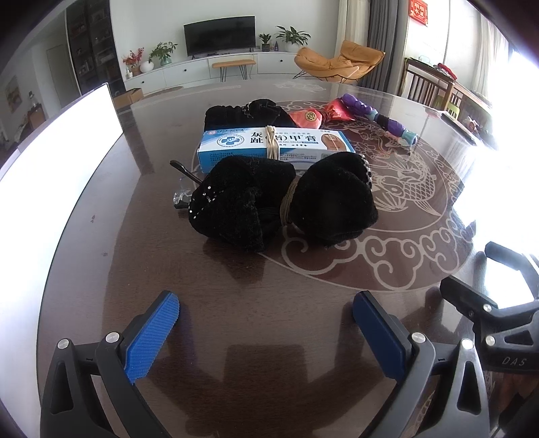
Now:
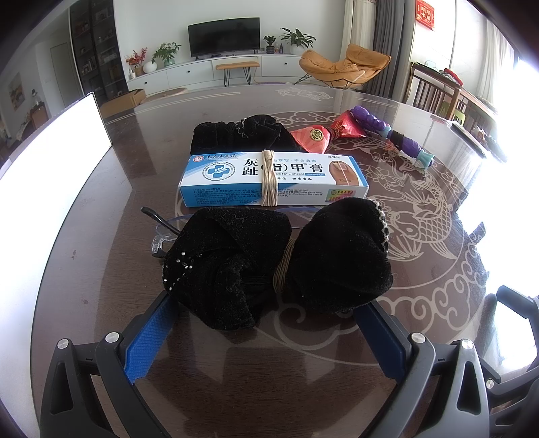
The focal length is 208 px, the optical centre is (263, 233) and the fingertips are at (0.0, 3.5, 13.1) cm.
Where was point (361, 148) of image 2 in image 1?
[350, 129]
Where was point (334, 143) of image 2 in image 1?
[326, 124]
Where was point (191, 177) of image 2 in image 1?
[207, 145]
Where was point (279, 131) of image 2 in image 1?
[279, 112]
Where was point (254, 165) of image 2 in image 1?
[259, 136]
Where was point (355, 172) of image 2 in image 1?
[343, 141]
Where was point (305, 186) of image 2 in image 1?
[302, 150]
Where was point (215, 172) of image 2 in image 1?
[227, 141]
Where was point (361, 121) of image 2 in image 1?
[350, 107]
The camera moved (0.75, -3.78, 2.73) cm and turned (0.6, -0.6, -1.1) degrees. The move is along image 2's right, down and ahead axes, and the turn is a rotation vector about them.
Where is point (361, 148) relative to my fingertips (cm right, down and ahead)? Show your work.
In image 1: (350, 129)
Lens distortion: too large to triangulate
Depth by eye ~ 22.8 cm
Right of the camera ~ 12.4 cm
Down from the camera ~ -10.8 cm
From the fingertips = (right, down, depth) - fingertips = (12.4, -10.8, 22.8) - (0.0, 3.5, 13.1) = (12.4, -14.3, 9.7) cm
Between the fingers? no
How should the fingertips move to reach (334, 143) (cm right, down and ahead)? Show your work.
In image 1: (326, 124)
Lens distortion: too large to triangulate
Depth by eye ~ 23.1 cm
Right of the camera ~ 8.8 cm
Down from the camera ~ -11.3 cm
From the fingertips = (right, down, depth) - fingertips = (8.8, -11.3, 23.1) - (0.0, 3.5, 13.1) = (8.8, -14.8, 10.0) cm
Between the fingers? no
